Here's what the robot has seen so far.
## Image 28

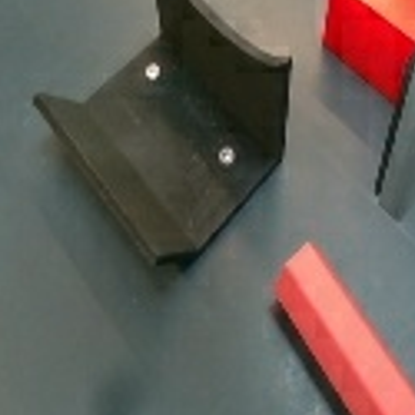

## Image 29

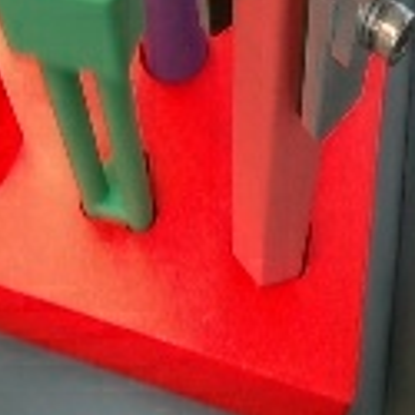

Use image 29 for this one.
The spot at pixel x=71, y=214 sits 9.0 inches from the camera.
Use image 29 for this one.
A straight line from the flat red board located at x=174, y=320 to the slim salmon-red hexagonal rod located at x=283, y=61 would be 3.8 inches long.
